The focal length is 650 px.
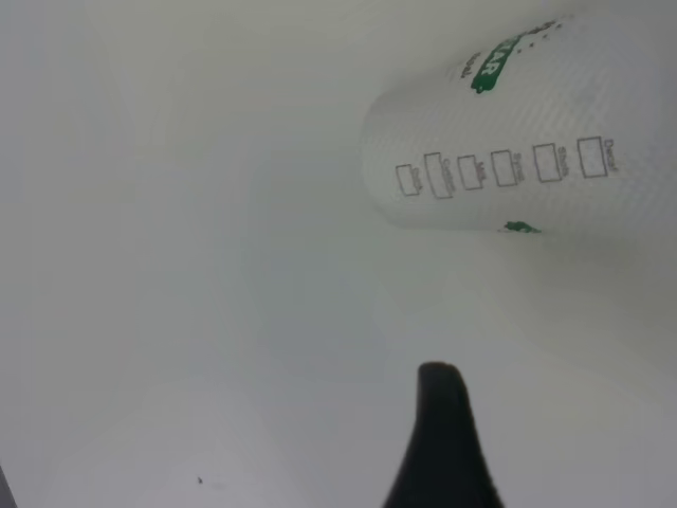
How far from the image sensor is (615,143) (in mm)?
180

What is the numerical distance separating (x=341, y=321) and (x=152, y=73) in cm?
17.8

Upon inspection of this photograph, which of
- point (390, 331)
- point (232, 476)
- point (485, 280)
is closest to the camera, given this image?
point (485, 280)

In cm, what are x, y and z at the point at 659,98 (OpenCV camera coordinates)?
(8.2, -4.3, 17.2)

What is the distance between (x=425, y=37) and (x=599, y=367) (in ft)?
0.542

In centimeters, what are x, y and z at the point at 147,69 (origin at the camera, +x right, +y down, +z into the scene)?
(-11.3, -11.0, 37.4)

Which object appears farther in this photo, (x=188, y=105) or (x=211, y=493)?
(x=211, y=493)

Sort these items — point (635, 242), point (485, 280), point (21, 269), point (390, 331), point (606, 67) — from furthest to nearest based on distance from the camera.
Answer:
point (21, 269) > point (390, 331) > point (485, 280) > point (635, 242) > point (606, 67)

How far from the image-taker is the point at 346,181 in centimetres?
32.7

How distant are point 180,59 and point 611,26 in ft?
0.812

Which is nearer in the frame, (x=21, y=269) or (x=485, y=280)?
(x=485, y=280)

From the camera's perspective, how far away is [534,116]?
194 millimetres

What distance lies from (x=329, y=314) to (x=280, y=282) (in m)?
0.034

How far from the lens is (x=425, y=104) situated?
22.5cm

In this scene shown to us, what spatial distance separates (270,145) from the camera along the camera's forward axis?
0.344m

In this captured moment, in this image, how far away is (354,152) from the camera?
32.1 cm

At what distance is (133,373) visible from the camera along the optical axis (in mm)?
432

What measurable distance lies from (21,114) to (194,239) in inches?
6.23

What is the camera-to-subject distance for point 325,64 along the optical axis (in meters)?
0.320

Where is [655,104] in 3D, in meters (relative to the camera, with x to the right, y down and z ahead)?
(0.082, -0.042, 0.173)

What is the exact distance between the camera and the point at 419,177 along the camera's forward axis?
0.226 m

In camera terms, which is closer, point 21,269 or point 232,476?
point 232,476

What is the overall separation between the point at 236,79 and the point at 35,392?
297 millimetres
